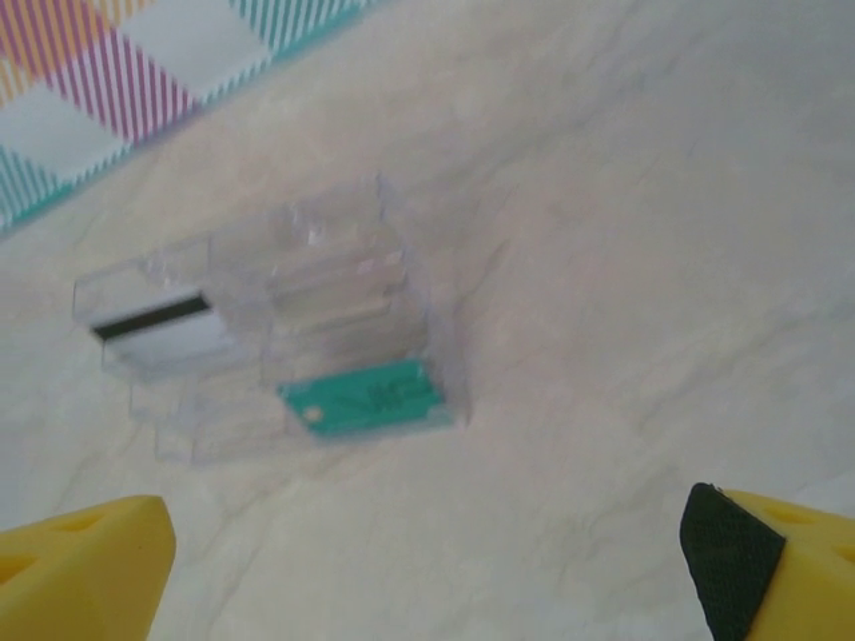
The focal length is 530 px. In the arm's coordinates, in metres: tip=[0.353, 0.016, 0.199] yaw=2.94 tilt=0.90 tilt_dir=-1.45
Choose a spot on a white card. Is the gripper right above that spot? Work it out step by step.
White card: pixel (158, 331)
Where the gripper would land: (568, 525)
Gap right in the picture ≈ -0.202 m
Gap up in the picture ≈ 0.102 m
Picture right, in the arm's axes = (cos(yaw), sin(yaw)) = (cos(2.94), sin(2.94)) = (-0.980, 0.200)
Picture up, in the arm's axes = (-sin(yaw), cos(yaw)) = (-0.200, -0.980)
Move = gap right × picture right + gap up × picture up = -0.202 × (-0.980, 0.200) + 0.102 × (-0.200, -0.980) = (0.178, -0.140) m
New position = tip + move = (0.353, 0.016) + (0.178, -0.140) = (0.531, -0.124) m
Length of the move = √(0.178² + (-0.140)²) = 0.226 m
Lined up (within 0.02 m)? 0.226 ≥ 0.02, so no
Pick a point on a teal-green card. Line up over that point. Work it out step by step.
Teal-green card: pixel (368, 398)
Where the gripper would land: (568, 525)
Gap right in the picture ≈ -0.094 m
Gap up in the picture ≈ 0.064 m
Picture right, in the arm's axes = (cos(yaw), sin(yaw)) = (cos(2.94), sin(2.94)) = (-0.980, 0.200)
Picture up, in the arm's axes = (-sin(yaw), cos(yaw)) = (-0.200, -0.980)
Move = gap right × picture right + gap up × picture up = -0.094 × (-0.980, 0.200) + 0.064 × (-0.200, -0.980) = (0.079, -0.082) m
New position = tip + move = (0.353, 0.016) + (0.079, -0.082) = (0.432, -0.066) m
Length of the move = √(0.079² + (-0.082)²) = 0.114 m
Lined up already (within 0.02 m)? 0.114 ≥ 0.02, so no
